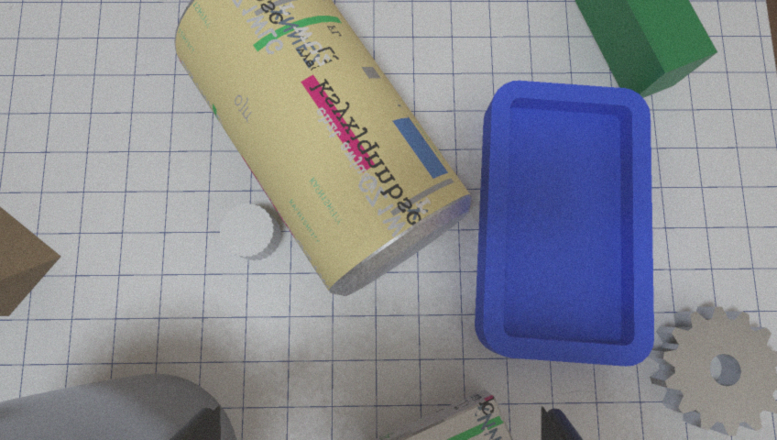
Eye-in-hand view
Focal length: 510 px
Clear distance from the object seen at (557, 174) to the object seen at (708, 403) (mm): 9
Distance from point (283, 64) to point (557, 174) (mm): 130
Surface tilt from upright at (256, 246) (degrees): 90
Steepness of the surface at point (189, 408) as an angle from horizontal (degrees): 87
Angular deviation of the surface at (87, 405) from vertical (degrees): 1
